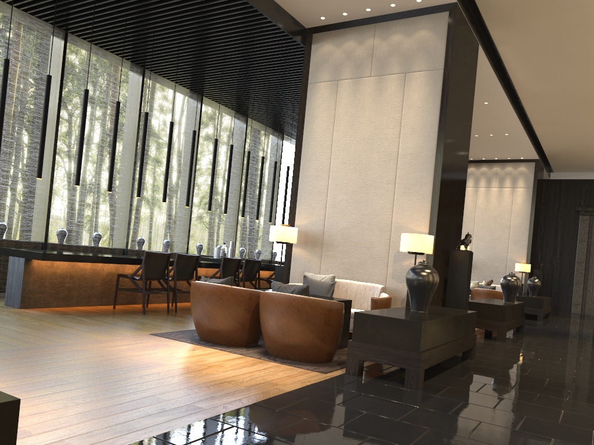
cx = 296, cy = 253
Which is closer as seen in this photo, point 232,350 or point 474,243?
point 232,350

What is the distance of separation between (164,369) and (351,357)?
1.49 meters

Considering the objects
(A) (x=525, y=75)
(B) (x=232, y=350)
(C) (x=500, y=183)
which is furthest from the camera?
(C) (x=500, y=183)

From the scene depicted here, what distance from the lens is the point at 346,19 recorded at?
273 inches

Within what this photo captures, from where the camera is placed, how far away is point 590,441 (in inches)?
119

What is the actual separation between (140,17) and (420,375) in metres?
5.95

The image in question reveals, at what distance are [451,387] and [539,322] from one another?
821 cm

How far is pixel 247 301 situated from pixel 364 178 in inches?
106

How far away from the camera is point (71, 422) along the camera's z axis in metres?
2.56

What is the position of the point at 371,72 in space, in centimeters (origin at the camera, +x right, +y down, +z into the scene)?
(98, -238, 677)

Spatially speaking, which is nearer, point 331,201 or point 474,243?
point 331,201

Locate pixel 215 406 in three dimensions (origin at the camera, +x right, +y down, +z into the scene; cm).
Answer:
(-48, 91, 303)

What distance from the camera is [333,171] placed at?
22.9ft

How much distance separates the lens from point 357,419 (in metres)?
3.02

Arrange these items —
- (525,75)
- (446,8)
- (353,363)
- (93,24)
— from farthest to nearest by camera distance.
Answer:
(525,75) > (93,24) > (446,8) > (353,363)

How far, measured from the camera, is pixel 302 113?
7274 millimetres

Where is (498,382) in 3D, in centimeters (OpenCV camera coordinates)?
(175, 113, 445)

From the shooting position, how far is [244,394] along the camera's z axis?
334cm

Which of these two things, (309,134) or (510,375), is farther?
(309,134)

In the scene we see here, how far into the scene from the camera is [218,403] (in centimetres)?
310

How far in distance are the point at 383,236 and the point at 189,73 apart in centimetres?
481

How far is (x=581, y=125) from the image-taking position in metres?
11.2

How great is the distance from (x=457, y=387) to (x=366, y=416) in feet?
4.34
